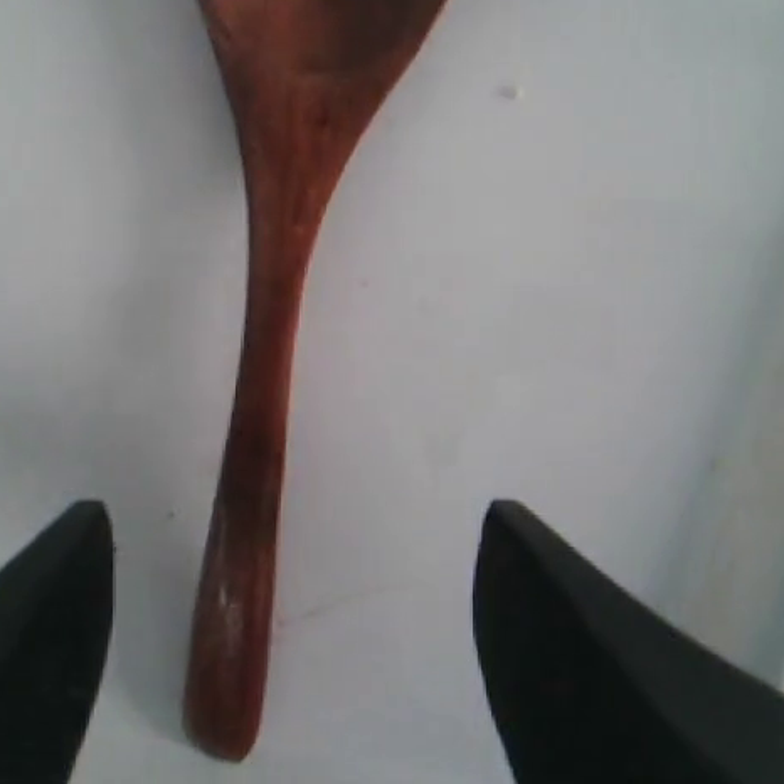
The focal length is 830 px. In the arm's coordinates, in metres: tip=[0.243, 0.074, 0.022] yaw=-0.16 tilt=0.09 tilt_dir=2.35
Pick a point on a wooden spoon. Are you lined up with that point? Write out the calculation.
Wooden spoon: pixel (271, 369)
Where the gripper would land: (308, 472)
Error right in the image ~ -0.006 m
Error up in the image ~ 0.023 m
Image right, in the arm's axes = (cos(yaw), sin(yaw)) = (cos(-0.16), sin(-0.16)) = (0.987, -0.159)
Image up, in the arm's axes = (-sin(yaw), cos(yaw)) = (0.159, 0.987)
Move = error right * image right + error up * image up = -0.006 * (0.987, -0.159) + 0.023 * (0.159, 0.987) = (-0.002, 0.024) m
Target = tip + move = (0.243, 0.074) + (-0.002, 0.024) = (0.241, 0.098) m
Distance to move = sqrt((-0.002)**2 + 0.024**2) = 0.024 m
Lined up (within 0.02 m)? 0.024 >= 0.02, so no
